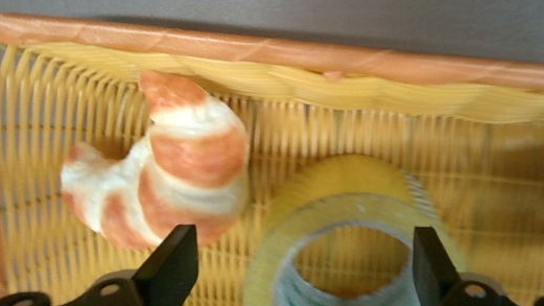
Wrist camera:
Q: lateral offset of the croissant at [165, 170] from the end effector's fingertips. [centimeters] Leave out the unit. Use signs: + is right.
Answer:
-6.6
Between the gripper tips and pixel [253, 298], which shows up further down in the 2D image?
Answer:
pixel [253, 298]
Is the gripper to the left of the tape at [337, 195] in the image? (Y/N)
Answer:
Y
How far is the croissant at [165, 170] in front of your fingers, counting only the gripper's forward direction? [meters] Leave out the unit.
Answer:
0.025
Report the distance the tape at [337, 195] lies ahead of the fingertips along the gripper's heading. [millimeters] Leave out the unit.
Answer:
23
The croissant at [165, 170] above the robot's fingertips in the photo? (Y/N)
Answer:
Y
